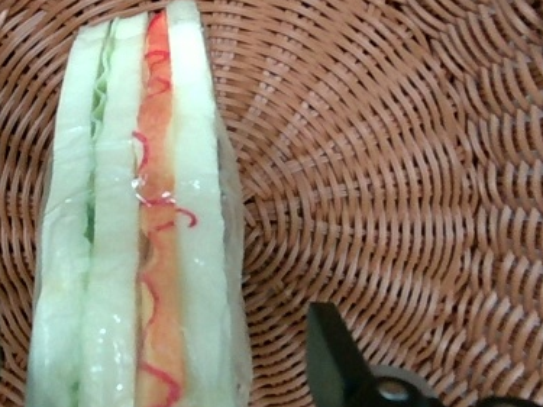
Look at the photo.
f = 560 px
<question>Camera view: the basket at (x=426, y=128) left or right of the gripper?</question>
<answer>Easy: right.</answer>
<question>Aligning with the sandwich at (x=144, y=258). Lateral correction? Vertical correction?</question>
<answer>You'd go 0.1 centimetres left and 2.5 centimetres up.</answer>
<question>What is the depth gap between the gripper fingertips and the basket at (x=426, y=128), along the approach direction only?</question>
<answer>I'd say 6.3 centimetres.</answer>
